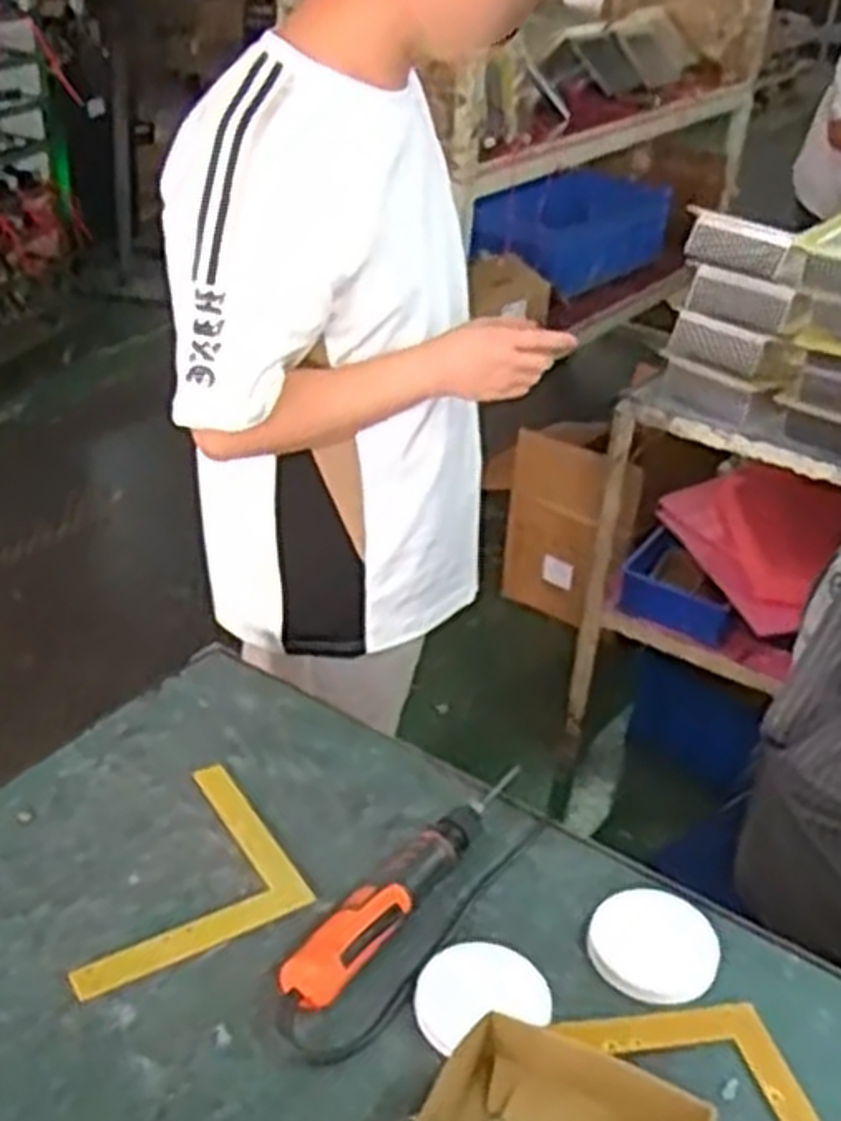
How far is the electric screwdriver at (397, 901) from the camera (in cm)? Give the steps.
Edge pixels: (515, 765), (296, 1005)
Real span across the line of sight ≈ 26.2 cm
Apparent span = √((515 − 296)² + (1005 − 765)²) = 325 px
Focal length ≈ 1180 px
Depth = focal length × real span / apparent span = 1180 × 26.2 / 325 = 95.1 cm
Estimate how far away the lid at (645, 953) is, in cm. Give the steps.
Edge pixels: (585, 944), (720, 944)
Real span across the line of sight ≈ 10.6 cm
Apparent span = 720 − 585 = 135 px
Depth = focal length × real span / apparent span = 1180 × 10.6 / 135 = 92.7 cm
